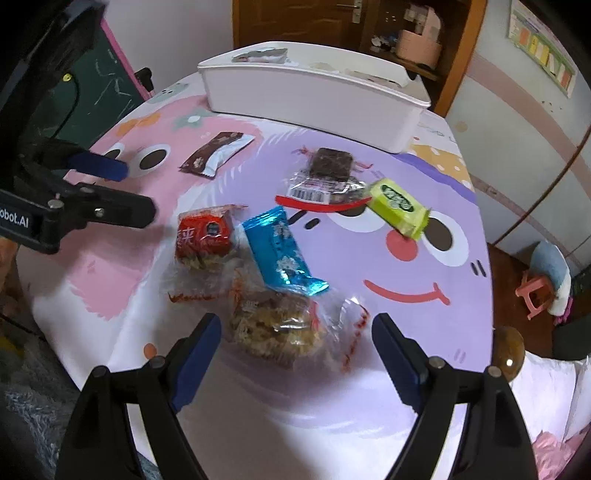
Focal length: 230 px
Depth reading at point (x=443, y=88) (inches)?
20.4 in
Point (x=398, y=175) is how far from the camera (inches)?
9.1 in
Could you tell me how far apart point (x=163, y=201) and point (x=484, y=204) really are (inches)?
51.7 in
How far is point (x=484, y=204) from where the picture was taken (inches)?
33.6 in
So how far is point (x=443, y=88) from point (x=398, y=175) (inches)?
28.2 in
